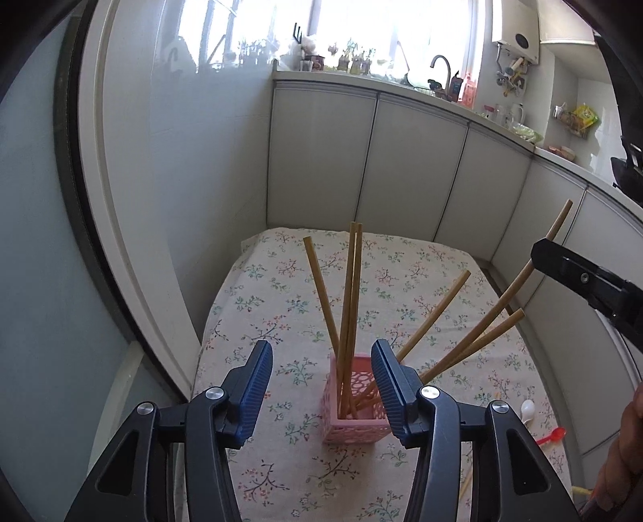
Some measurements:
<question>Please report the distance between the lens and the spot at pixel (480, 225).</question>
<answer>~103.5 cm</answer>
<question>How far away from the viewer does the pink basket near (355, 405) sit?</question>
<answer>~24.4 cm</answer>
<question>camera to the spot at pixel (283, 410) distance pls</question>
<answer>~27.5 cm</answer>
